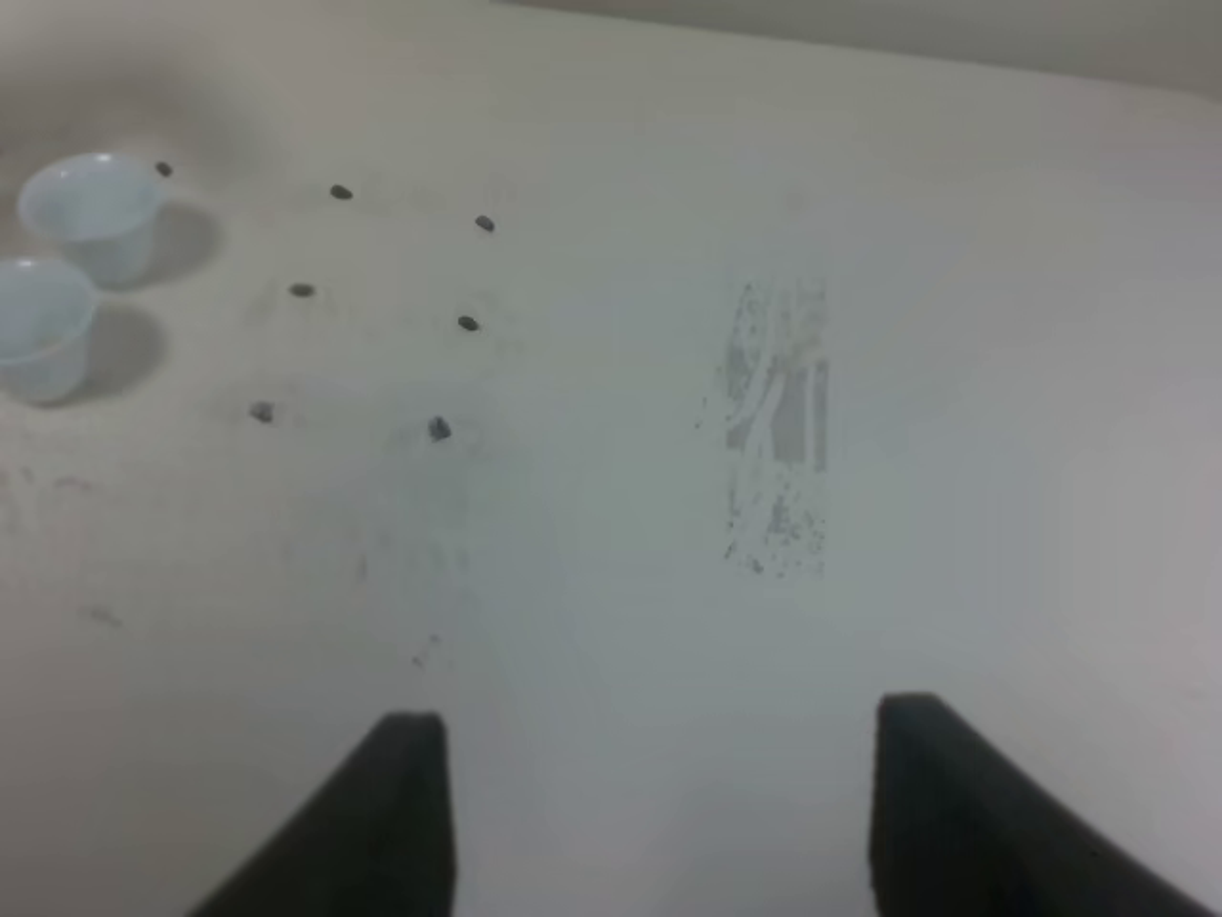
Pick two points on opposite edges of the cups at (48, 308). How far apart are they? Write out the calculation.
True size: about 5.8 cm
Opposite edges: (48, 258), (48, 402)
Apparent size = 402 - 258 = 144 px
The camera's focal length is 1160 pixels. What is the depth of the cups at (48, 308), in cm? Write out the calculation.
Distance = focal length * true size / apparent size = 1160 * 5.8 / 144 = 46.7 cm
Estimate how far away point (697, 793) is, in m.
0.386
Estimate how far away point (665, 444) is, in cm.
48.3
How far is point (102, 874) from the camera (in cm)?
35.2
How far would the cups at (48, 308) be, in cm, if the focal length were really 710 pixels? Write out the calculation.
Distance = focal length * true size / apparent size = 710 * 5.8 / 144 = 28.6 cm
